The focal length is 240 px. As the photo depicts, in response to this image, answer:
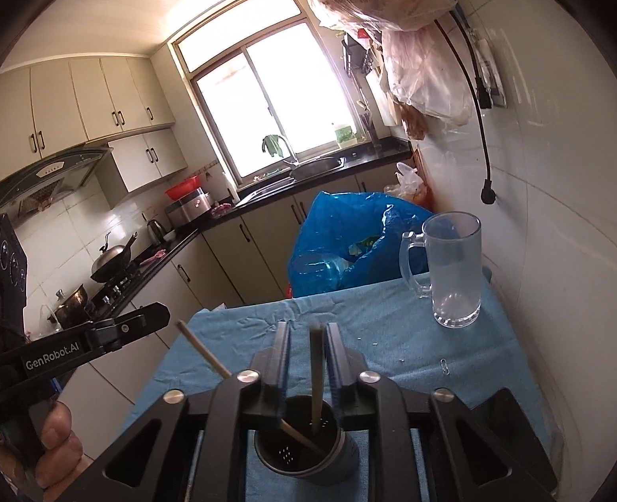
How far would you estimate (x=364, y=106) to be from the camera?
1.422m

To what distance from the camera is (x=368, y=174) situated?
1.248 m

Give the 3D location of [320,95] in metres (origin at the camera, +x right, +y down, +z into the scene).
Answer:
(0.097, -1.207, 1.604)

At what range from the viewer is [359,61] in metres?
1.077

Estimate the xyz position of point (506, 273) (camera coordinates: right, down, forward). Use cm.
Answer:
(46.2, 4.4, 42.4)

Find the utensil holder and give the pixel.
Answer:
(307, 447)

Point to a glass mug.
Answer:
(452, 269)

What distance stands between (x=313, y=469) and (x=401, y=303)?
0.311 metres

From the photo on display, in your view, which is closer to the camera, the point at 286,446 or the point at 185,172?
the point at 286,446

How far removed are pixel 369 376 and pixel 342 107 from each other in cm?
194.7

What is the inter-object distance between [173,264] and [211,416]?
4.832 ft

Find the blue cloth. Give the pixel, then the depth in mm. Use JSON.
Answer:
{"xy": [388, 340], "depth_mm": 335}

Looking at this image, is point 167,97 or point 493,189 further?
point 167,97

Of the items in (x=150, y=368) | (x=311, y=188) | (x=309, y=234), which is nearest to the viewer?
(x=309, y=234)

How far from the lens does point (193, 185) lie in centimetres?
181.5

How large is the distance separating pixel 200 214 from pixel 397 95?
1.473m

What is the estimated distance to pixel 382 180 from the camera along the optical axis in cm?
124.5

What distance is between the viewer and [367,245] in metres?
0.735

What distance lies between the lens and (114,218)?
1.412m

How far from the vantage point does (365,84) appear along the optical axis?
4.310 ft
